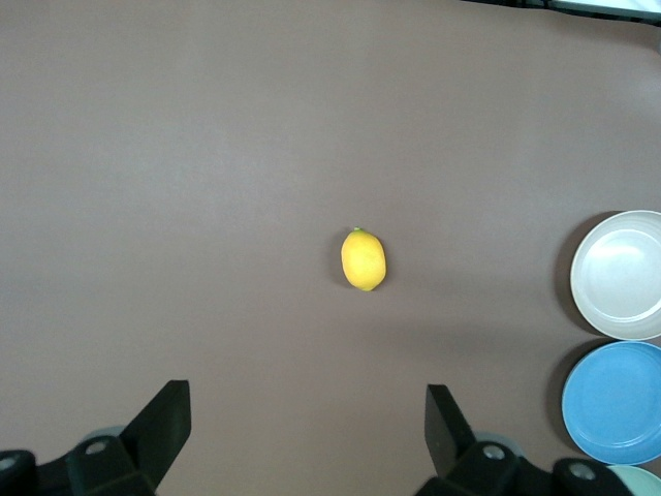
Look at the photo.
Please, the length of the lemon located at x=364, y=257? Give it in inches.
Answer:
close to 3.6 inches
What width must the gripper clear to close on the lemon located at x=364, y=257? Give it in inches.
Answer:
It's about 2.4 inches across.
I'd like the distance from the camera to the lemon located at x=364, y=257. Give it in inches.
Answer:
Maybe 22.2 inches.
